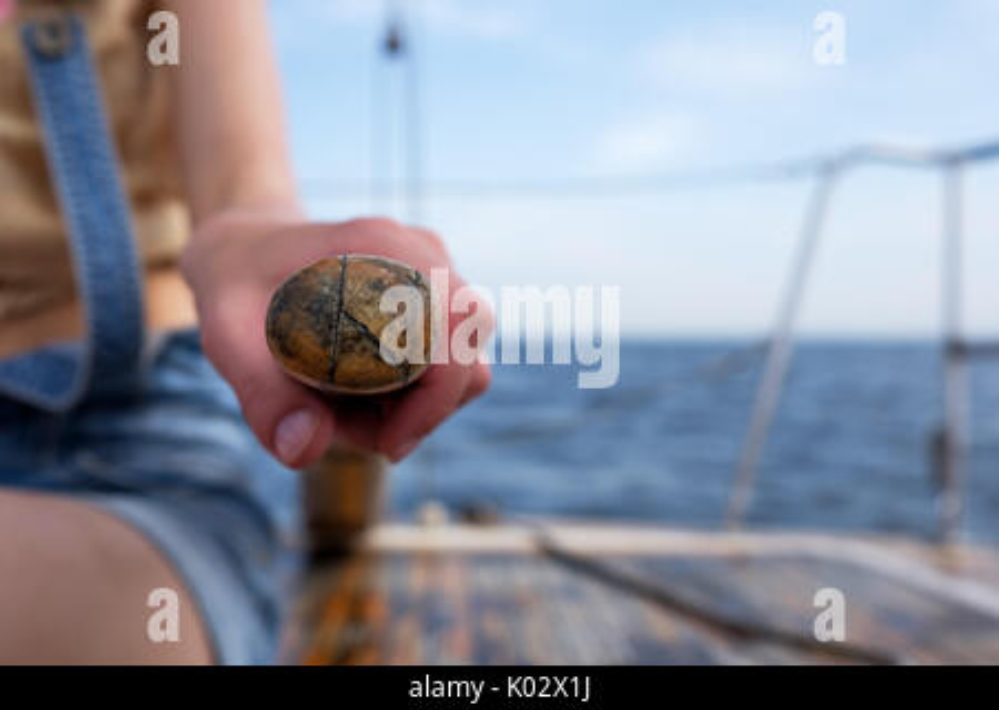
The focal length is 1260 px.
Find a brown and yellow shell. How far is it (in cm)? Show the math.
Position in the image: (342, 325)
Edges: (267, 327), (429, 322)
Span in pixels = sqrt((429 - 267)**2 + (327 - 322)**2) = 162 px
Real span ~ 4.6 cm
Distance = focal length * real span / span in pixels = 1260 * 4.6 / 162 = 35.8 cm
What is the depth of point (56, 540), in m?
0.502
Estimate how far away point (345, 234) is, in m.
0.377
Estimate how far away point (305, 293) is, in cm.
36.2
